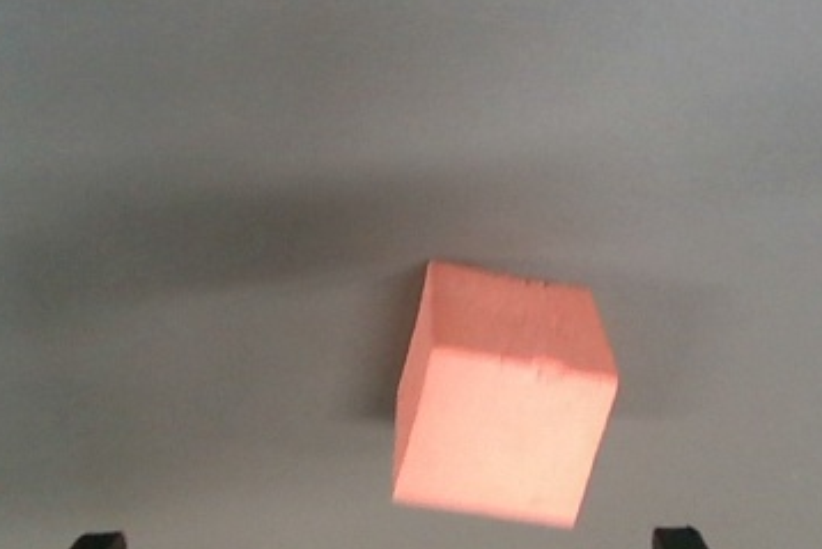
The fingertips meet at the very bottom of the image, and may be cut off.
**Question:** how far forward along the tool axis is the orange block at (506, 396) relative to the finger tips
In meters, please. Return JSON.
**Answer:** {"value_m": 0.113}

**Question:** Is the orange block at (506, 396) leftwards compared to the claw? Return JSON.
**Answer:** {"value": false}

